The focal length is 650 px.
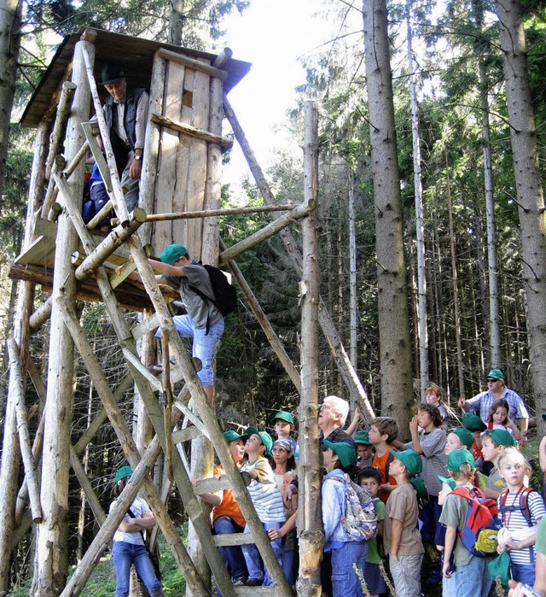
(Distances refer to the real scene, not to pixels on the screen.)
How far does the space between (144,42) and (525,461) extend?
6.01 metres

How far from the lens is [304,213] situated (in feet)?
18.9

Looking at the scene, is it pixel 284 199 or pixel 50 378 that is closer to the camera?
pixel 50 378

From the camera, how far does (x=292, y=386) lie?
25.3 metres

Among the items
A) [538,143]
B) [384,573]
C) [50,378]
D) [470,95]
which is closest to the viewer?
[384,573]

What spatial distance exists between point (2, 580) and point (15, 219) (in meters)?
12.3

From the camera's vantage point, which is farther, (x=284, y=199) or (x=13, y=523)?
(x=284, y=199)

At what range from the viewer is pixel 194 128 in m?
7.58

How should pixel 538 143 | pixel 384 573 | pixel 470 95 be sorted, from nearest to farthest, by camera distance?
pixel 384 573 < pixel 538 143 < pixel 470 95

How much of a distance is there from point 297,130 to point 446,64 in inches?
470

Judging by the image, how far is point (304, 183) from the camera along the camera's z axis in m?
5.87

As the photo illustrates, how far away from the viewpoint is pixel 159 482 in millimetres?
12016

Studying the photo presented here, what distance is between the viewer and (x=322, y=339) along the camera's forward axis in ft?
80.5

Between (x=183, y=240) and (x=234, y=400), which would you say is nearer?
(x=183, y=240)

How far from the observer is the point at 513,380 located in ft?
80.3

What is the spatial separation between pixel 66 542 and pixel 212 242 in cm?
343

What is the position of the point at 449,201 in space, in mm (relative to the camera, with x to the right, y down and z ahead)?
(6469, -3540, 24031)

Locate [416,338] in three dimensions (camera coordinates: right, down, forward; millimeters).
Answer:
(5464, 1524, 24875)

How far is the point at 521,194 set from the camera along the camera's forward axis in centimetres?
1031

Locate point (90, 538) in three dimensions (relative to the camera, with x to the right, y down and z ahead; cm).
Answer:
(-638, 836, 2283)

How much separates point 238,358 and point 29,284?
14441 mm

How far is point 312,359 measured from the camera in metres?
5.36

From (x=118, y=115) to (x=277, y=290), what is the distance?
1722 centimetres
